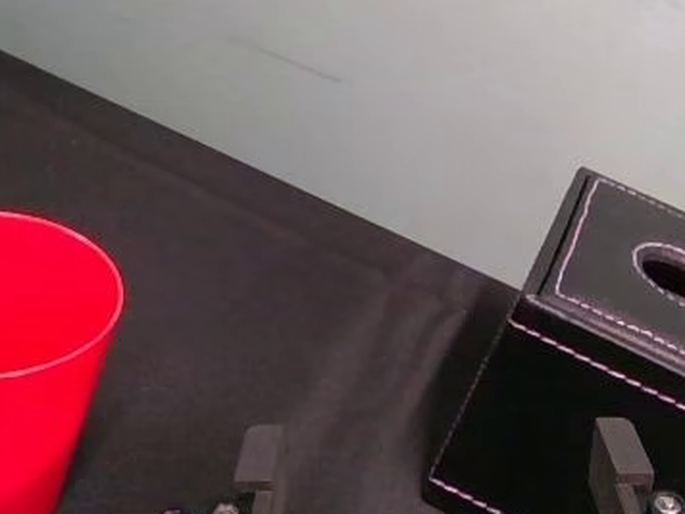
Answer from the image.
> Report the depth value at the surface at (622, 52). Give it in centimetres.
61.1 centimeters
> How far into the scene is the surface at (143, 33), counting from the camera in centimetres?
77.0 centimeters
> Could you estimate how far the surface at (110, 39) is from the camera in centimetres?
78.7 centimeters
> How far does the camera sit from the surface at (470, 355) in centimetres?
35.5 centimeters
